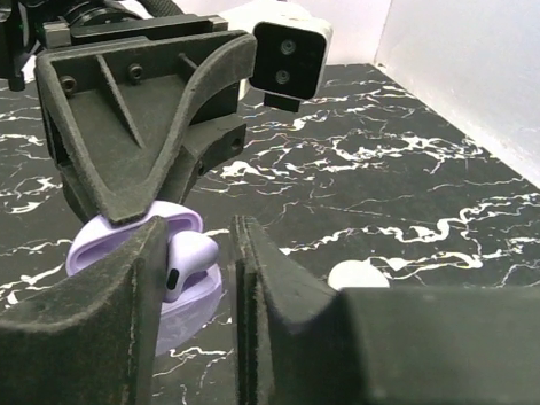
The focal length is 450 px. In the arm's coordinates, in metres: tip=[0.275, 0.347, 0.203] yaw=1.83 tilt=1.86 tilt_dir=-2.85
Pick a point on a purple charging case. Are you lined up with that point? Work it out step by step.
Purple charging case: pixel (184, 317)
Spot straight below the gripper: (196, 236)
Error right in the picture ≈ -0.002 m
Error up in the picture ≈ -0.016 m
Picture right, in the arm's axes = (cos(yaw), sin(yaw)) = (cos(1.83), sin(1.83)) = (-0.256, 0.967)
Picture up, in the arm's axes = (-sin(yaw), cos(yaw)) = (-0.967, -0.256)
Move = error right × picture right + error up × picture up = -0.002 × (-0.256, 0.967) + (-0.016) × (-0.967, -0.256) = (0.016, 0.002) m
Target = tip + move = (0.275, 0.347) + (0.016, 0.002) = (0.291, 0.349) m
Length of the move = √(0.016² + 0.002²) = 0.016 m
Lined up (within 0.02 m)? 0.016 < 0.02, so yes
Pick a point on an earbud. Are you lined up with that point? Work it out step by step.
Earbud: pixel (192, 250)
Spot straight below the gripper: (196, 236)
Error right in the picture ≈ -0.002 m
Error up in the picture ≈ -0.006 m
Picture right, in the arm's axes = (cos(yaw), sin(yaw)) = (cos(1.83), sin(1.83)) = (-0.256, 0.967)
Picture up, in the arm's axes = (-sin(yaw), cos(yaw)) = (-0.967, -0.256)
Move = error right × picture right + error up × picture up = -0.002 × (-0.256, 0.967) + (-0.006) × (-0.967, -0.256) = (0.006, 0.000) m
Target = tip + move = (0.275, 0.347) + (0.006, 0.000) = (0.281, 0.347) m
Length of the move = √(0.006² + 0.000²) = 0.006 m
Lined up (within 0.02 m)? 0.006 < 0.02, so yes
